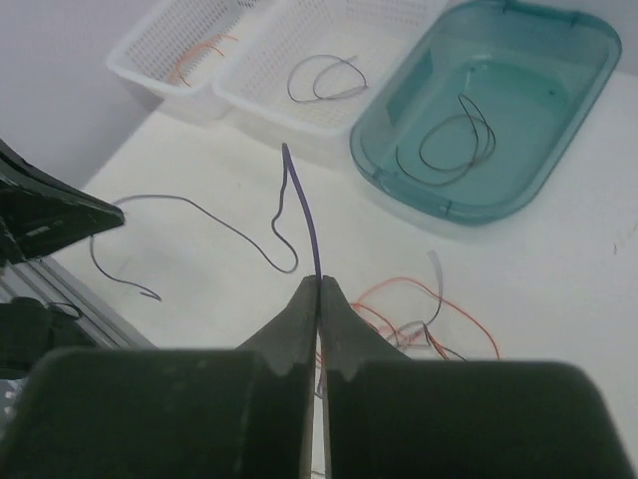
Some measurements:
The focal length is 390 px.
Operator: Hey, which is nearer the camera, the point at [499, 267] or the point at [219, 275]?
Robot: The point at [499, 267].
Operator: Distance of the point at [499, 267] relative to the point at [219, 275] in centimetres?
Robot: 38.4 centimetres.
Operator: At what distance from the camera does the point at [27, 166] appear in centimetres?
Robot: 29.4 centimetres.
